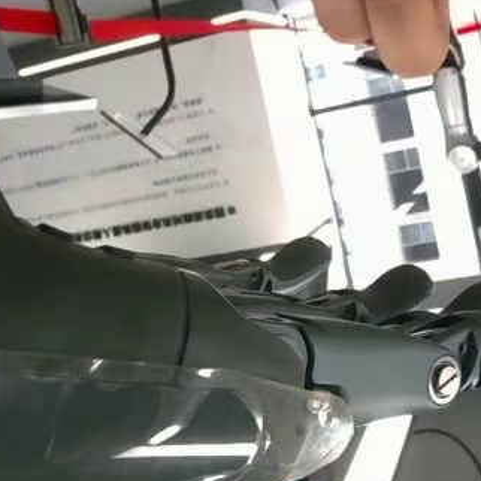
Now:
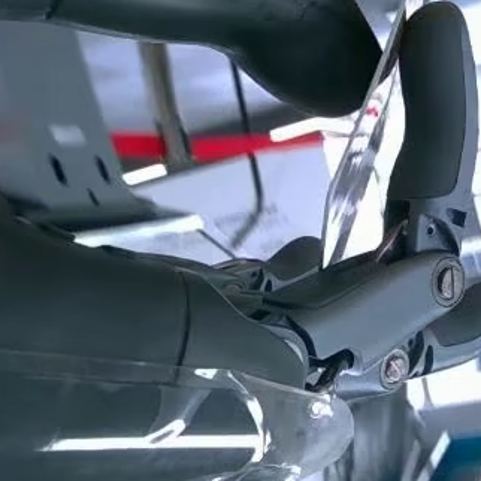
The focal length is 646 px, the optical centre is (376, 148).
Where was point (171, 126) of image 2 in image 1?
[65, 3]
